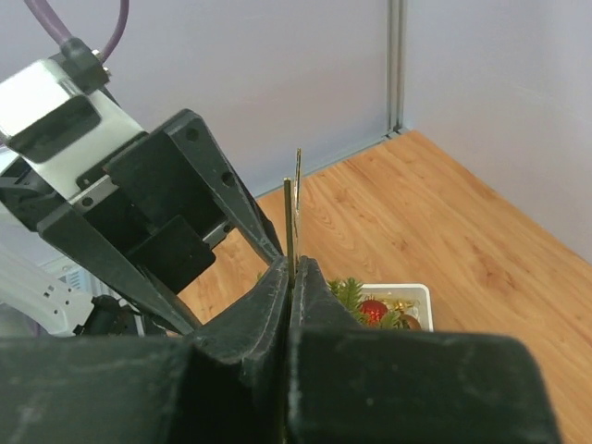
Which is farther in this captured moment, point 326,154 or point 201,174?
point 326,154

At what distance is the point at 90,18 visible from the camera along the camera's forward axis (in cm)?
64.0

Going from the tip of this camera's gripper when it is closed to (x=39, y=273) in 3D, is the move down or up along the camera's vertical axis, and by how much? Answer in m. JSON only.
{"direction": "down", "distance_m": 0.052}

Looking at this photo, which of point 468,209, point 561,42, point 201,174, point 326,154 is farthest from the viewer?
point 326,154

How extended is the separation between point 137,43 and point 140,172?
0.572m

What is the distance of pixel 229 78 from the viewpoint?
2.601 feet

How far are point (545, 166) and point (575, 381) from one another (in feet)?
1.144

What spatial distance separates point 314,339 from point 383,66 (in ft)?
3.237

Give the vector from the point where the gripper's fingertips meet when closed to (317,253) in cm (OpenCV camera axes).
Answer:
(4.5, 4.5, 63.4)

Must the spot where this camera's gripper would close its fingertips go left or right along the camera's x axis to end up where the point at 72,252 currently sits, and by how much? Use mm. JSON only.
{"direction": "left", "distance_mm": 115}

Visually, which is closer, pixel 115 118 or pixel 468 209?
pixel 115 118

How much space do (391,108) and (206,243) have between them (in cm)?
85.3

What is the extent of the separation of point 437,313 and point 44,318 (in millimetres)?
588

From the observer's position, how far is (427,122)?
0.937 m

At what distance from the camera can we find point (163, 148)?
0.229 m

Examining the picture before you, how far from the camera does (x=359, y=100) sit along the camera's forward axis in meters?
0.959

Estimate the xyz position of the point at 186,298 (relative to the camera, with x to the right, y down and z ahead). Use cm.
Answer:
(-20.8, 14.5, 76.2)

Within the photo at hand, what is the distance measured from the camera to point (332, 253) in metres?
0.778

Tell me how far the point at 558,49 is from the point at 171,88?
25.61 inches

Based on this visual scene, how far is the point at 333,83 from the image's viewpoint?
89.9 cm

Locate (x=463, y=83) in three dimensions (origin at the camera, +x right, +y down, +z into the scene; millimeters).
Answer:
(332, -274, 770)

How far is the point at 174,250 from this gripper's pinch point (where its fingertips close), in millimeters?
134

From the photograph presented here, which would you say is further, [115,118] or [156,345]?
[115,118]

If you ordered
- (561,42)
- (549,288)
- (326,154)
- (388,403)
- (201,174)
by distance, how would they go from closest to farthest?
(388,403)
(201,174)
(561,42)
(549,288)
(326,154)

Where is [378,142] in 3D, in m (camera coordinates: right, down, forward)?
(0.215, -0.204, 1.018)

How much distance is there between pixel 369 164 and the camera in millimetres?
933

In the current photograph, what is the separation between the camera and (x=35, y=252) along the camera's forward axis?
85.7 centimetres
